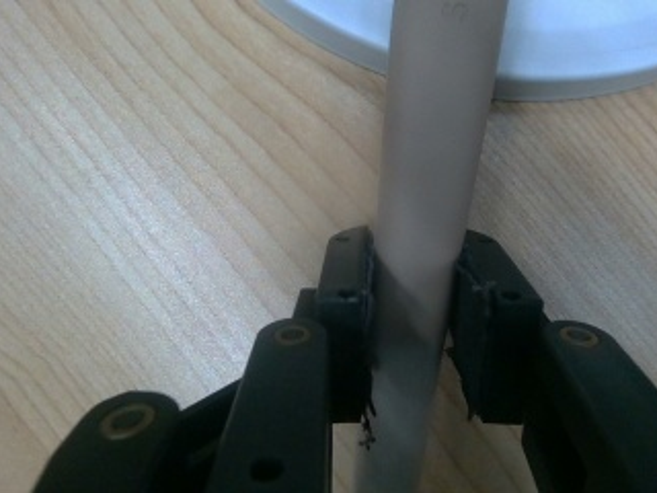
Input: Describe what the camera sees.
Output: A black two-fingered gripper has its jaws on either side of a long, pale greyish bar. Below is a surface with a light wood grain, and part of a pale object with a curved edge shows at the top.
Input: Say whether the long flat grey utensil handle seen at (432, 132) is located less than 10 centimeters from the camera that shot this. True or false?
Output: True.
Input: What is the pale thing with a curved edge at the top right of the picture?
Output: It is a smooth, white or pale blue object with a rounded rim, possibly a plate or a base, and only part of it is visible.
Input: Tell me the distance from the viewpoint to the spot at pixel (134, 409). Answer in cm. Digits only.
Output: 6.2
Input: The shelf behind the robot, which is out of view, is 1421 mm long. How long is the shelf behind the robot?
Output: 1421 mm
Input: How far back from the lens is the spot at pixel (428, 140), in cm? Digits only.
Output: 7.0
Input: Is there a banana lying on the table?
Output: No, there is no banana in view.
